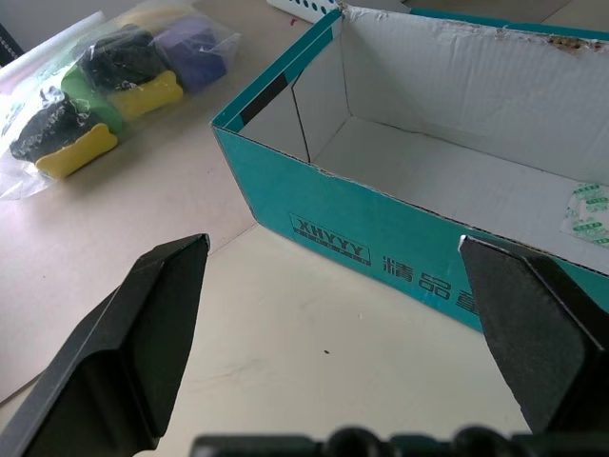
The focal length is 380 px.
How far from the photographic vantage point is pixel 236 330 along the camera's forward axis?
229 millimetres

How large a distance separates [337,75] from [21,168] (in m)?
0.298

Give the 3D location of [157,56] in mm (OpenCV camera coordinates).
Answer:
(-143, -171, 364)

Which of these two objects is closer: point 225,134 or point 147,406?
point 147,406

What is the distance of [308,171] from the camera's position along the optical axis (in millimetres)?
178

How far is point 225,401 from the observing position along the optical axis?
20.2 cm

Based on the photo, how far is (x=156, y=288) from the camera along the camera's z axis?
0.227 ft

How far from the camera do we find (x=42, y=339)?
0.240m

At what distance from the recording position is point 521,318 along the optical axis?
75mm

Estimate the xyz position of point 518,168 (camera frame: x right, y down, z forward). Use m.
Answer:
(0.153, -0.045, 0.268)

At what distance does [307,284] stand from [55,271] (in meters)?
0.191

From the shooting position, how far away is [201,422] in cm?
19.8

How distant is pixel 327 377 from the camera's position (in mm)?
203

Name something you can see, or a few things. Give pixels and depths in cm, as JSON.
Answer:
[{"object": "small green-printed sticker", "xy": [589, 212], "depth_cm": 23.7}]

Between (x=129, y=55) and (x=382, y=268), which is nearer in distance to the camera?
(x=382, y=268)

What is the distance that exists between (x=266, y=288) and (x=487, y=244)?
0.171 m

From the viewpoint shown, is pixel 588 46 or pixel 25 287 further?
pixel 25 287

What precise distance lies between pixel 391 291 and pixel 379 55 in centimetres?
17.5
